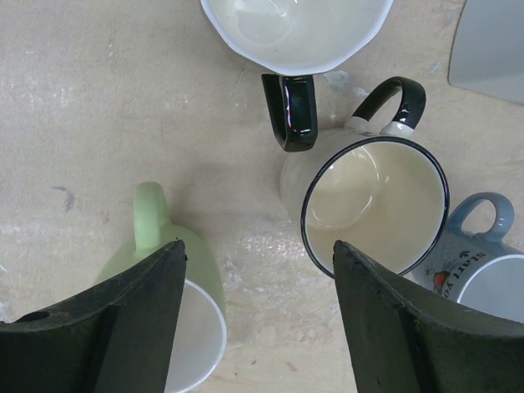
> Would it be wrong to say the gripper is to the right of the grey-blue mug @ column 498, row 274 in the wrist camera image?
Yes.
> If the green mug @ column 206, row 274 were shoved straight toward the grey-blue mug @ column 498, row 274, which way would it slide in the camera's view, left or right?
Right.
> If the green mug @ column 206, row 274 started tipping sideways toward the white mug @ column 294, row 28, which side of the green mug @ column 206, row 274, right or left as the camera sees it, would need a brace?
Right.
